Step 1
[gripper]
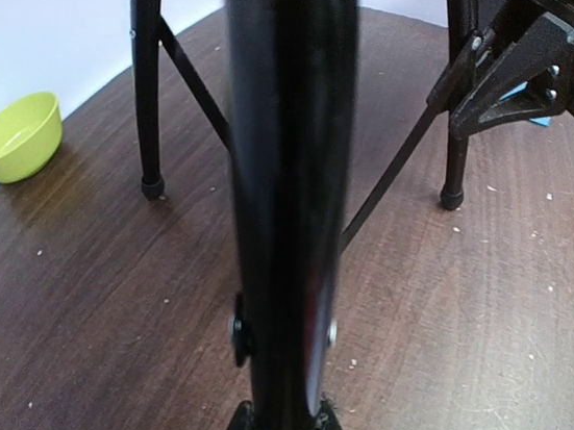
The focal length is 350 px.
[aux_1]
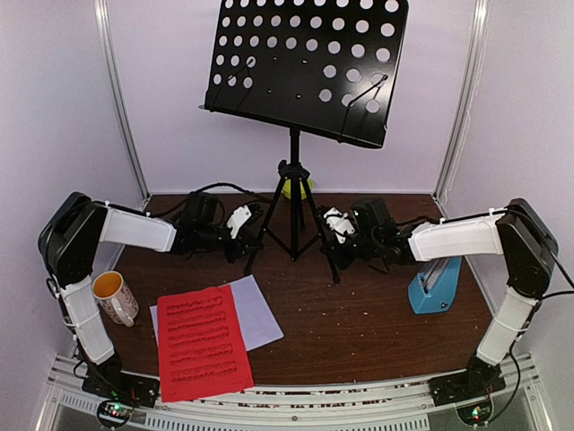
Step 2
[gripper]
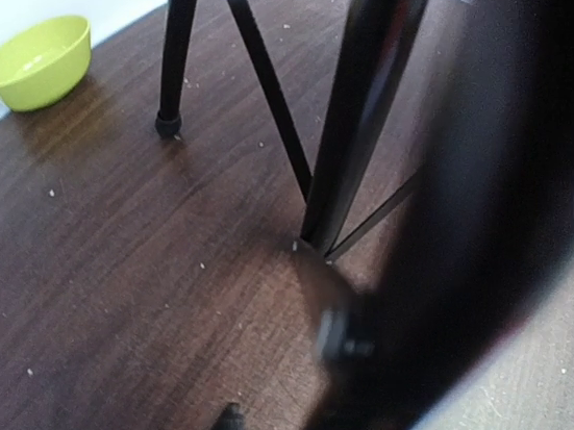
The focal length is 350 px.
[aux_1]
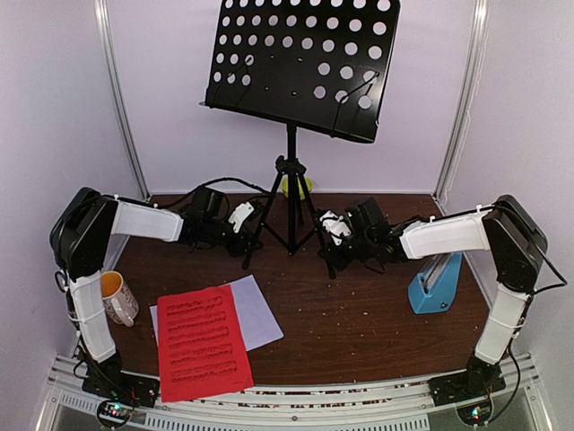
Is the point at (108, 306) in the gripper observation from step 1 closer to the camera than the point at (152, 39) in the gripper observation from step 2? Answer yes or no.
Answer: yes
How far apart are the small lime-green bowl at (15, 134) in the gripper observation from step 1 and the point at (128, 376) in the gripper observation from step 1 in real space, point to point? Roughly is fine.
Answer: 31 centimetres
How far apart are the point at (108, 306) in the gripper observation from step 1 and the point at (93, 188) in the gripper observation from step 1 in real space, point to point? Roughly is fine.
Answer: 12 centimetres
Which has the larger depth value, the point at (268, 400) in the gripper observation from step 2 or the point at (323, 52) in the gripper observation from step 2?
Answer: the point at (323, 52) in the gripper observation from step 2
